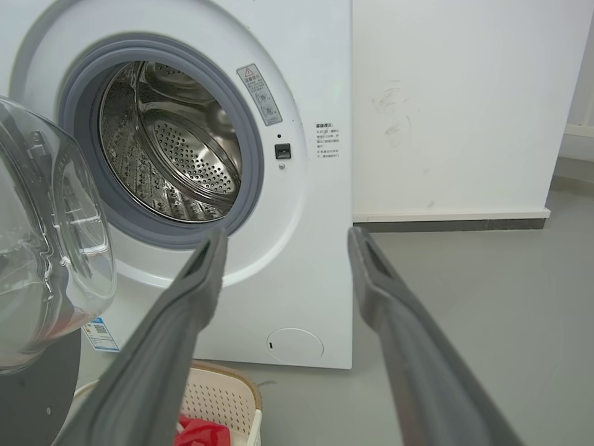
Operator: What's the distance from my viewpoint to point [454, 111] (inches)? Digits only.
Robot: 36.6
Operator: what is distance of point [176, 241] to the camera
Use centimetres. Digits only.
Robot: 54.0
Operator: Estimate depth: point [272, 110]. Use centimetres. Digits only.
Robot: 41.5
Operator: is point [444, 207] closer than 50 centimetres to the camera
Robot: Nope.
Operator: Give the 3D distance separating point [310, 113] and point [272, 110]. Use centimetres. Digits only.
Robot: 5.6
